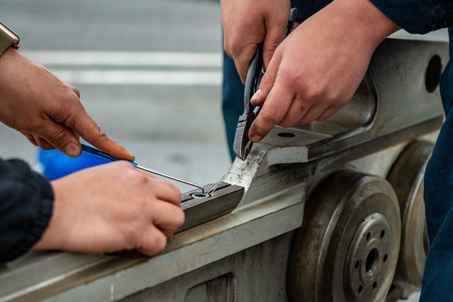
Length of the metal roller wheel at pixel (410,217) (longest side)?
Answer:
166 millimeters
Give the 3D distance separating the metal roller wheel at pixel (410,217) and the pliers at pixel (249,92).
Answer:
235 millimeters
